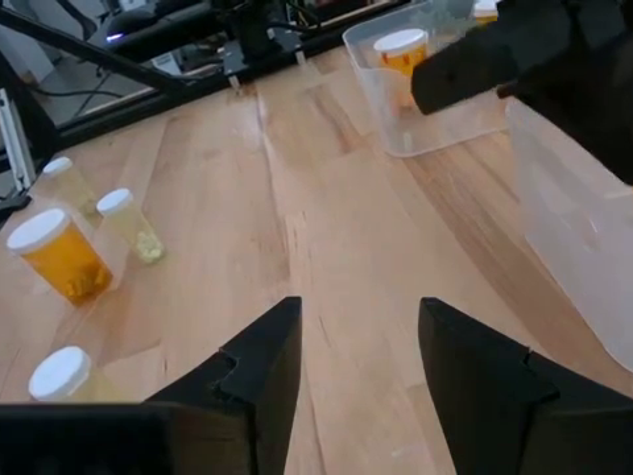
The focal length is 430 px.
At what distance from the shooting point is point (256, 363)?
0.227 ft

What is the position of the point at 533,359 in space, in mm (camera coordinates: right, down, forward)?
(37, 21, 71)

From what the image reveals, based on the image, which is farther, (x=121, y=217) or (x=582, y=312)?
(x=121, y=217)

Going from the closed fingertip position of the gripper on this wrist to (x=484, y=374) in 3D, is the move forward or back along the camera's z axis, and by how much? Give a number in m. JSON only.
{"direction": "back", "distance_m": 0.038}

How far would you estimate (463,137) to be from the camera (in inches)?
13.75

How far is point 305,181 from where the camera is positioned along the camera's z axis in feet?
1.259

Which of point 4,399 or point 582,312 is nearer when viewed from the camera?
point 582,312

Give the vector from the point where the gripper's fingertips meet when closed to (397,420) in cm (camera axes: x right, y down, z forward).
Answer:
(2.4, 6.5, 8.6)

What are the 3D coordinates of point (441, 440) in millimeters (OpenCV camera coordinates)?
(54, 88, 182)

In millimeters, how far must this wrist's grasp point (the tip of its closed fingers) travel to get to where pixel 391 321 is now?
135

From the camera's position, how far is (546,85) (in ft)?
0.578

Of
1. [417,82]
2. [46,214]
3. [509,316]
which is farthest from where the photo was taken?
[46,214]

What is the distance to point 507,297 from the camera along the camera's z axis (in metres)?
0.227

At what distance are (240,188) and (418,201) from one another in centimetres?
18.0

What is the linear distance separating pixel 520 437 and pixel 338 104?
0.467 metres

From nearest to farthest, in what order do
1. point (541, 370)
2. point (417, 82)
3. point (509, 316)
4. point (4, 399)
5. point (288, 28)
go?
point (541, 370) → point (417, 82) → point (509, 316) → point (4, 399) → point (288, 28)

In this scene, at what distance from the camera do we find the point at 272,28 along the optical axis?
2.255 feet

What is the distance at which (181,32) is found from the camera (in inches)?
39.31

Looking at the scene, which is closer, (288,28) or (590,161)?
(590,161)

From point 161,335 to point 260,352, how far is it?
0.780ft

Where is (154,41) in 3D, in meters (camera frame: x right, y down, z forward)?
(-0.372, -0.452, 0.991)

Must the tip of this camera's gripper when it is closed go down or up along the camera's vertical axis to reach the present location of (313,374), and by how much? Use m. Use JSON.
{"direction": "down", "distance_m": 0.053}

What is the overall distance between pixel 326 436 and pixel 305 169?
25.6 cm

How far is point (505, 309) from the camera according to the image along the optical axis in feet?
0.726

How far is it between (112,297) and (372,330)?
0.217 m

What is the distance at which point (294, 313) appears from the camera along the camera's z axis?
3.67 inches
